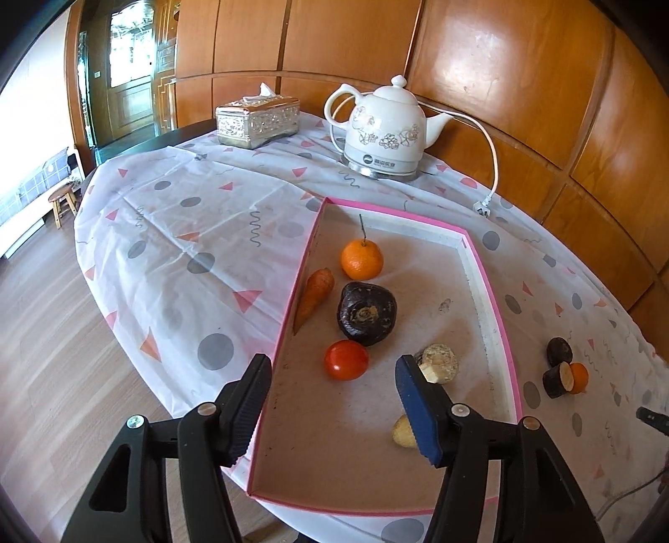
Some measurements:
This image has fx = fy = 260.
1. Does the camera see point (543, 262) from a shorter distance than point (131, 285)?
No.
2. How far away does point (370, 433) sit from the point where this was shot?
156 millimeters from the camera.
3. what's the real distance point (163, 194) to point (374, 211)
My estimate is 323 millimeters.
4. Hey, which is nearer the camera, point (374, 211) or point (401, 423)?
It's point (401, 423).
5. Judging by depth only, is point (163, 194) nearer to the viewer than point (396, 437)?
No.
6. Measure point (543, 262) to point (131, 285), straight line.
About 580 millimeters.
